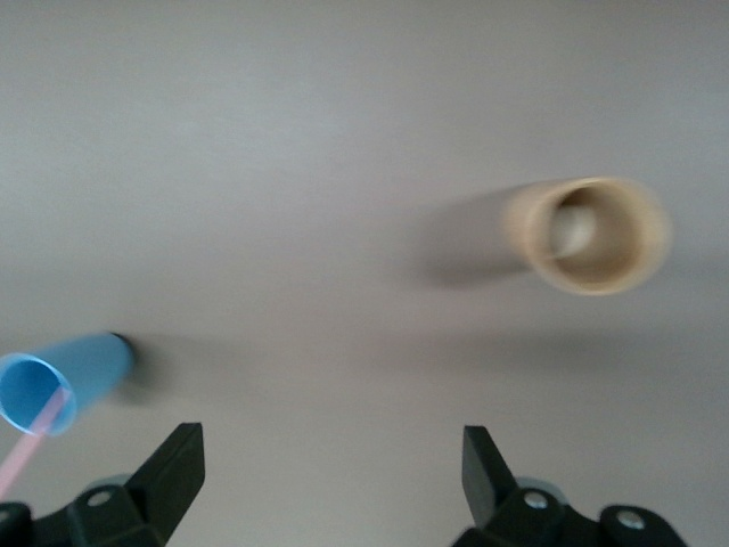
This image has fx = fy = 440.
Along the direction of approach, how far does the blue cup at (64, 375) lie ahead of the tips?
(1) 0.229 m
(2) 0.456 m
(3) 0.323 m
1
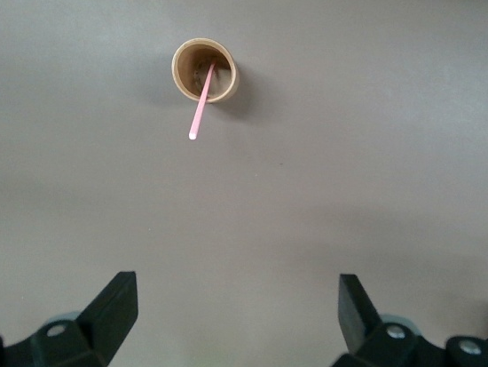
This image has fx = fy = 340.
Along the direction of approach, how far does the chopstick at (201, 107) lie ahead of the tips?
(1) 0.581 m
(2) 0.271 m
2
